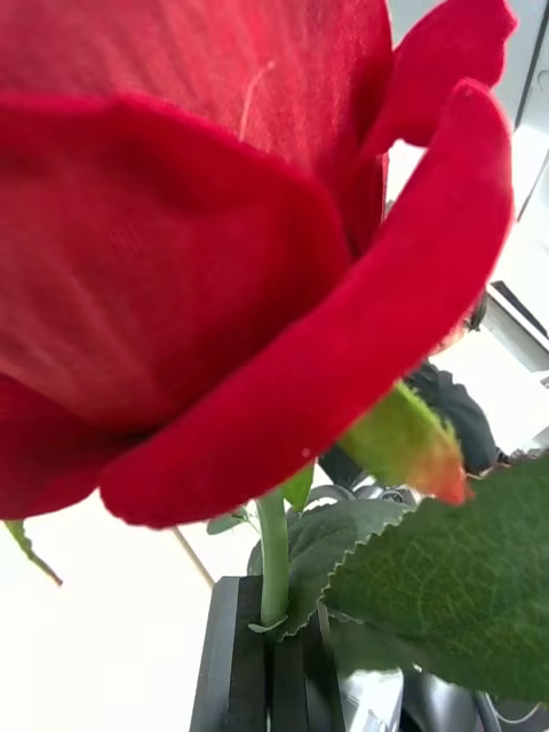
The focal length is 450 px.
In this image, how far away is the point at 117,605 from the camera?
44.6 centimetres

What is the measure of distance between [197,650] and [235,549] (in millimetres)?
163

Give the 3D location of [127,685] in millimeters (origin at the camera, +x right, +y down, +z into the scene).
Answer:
(-129, 287, 397)

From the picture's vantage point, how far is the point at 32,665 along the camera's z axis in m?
0.357

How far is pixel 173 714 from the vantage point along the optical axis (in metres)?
0.408

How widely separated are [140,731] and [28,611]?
140 mm

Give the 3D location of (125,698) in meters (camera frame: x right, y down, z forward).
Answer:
(-0.128, 0.291, 0.388)

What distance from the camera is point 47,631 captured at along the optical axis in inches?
15.02

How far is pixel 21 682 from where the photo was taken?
0.343 meters

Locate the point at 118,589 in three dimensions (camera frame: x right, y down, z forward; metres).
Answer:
(-0.159, 0.231, 0.460)

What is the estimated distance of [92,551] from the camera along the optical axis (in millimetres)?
469

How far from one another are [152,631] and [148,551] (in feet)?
0.297

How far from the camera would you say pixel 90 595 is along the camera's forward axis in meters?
0.432

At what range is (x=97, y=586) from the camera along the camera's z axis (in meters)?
0.445

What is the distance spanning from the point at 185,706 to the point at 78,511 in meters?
0.222

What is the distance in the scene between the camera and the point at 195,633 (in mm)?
488

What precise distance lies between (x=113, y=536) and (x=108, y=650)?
120 mm
